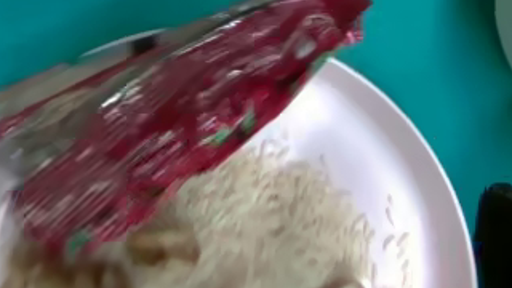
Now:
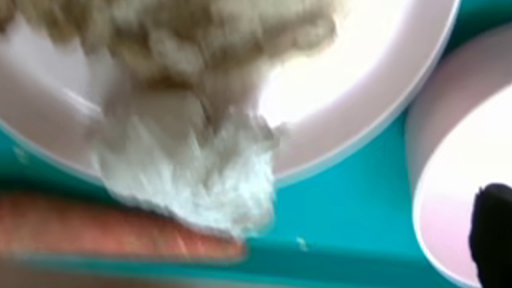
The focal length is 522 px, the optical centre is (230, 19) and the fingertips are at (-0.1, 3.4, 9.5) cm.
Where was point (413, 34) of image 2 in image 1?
[442, 264]
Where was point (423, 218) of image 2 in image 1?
out of view
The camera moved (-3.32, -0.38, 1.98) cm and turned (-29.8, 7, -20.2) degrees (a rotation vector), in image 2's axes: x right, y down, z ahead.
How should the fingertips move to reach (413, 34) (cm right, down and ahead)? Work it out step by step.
Same point in image 1: (442, 264)
Lens distortion: small
With the camera's turn undone = (442, 264) rotated by (29.8, -7, 20.2) degrees = (313, 17)
Disparity in x = 313 - 413 = -100 px
Pixels from centre = 313 - 230 = 83 px
Depth = (focal length * move right - pixels from centre * move ahead) / disparity = (522 * (-3.32) - 83 * 1.98) / (-100) = (-1733.04 - 164.34) / (-100) = -1897.38 / (-100) = 19.0 cm
Right of the camera = (x - centre x) * depth / focal length = (413 - 230) * 19.0 / 522 = 6.7 cm
Down from the camera = (y - centre y) * depth / focal length = (34 - 19) * 19.0 / 522 = 0.5 cm
From the fingertips = (right, down, depth) - fingertips = (6.7, 0.5, 19.0) - (-0.1, 3.4, 9.5) = (6.8, -2.9, 9.5) cm
Between the fingers? no
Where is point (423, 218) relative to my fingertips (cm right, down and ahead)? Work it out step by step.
Same point in image 1: out of view, so can't triangulate
Depth by eye: about 20.1 cm
Right of the camera = (x - centre x) * depth / focal length = (423 - 230) * 20.1 / 522 = 7.4 cm
Down from the camera = (y - centre y) * depth / focal length = (218 - 19) * 20.1 / 522 = 7.7 cm
From the fingertips = (right, down, depth) - fingertips = (7.4, 7.7, 20.1) - (-0.1, 3.4, 9.5) = (7.5, 4.3, 10.6) cm
Between the fingers? no
